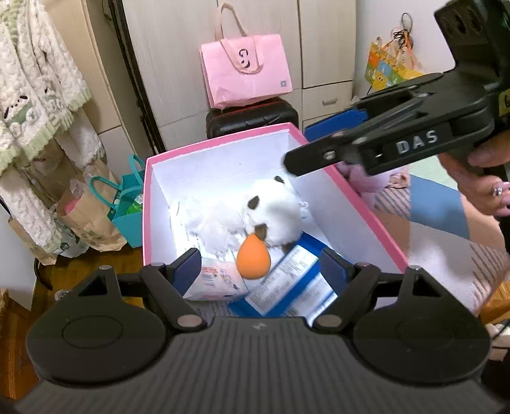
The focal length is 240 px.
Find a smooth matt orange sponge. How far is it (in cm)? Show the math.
Location: (253, 260)
Endpoints: (253, 233), (253, 279)
Size in the image = 279 - 233 = 46 px
Physical size ≈ 5.4 cm
Distance = focal length × physical size / size in the image = 240 × 5.4 / 46 = 28.2 cm
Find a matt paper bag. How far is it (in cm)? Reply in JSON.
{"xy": [247, 73], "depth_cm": 81.4}
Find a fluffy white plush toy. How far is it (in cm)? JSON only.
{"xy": [277, 213], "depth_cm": 27.3}
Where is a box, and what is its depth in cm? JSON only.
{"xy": [351, 194], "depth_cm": 22.8}
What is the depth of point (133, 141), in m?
1.05
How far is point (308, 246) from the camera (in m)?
0.28
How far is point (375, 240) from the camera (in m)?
0.20
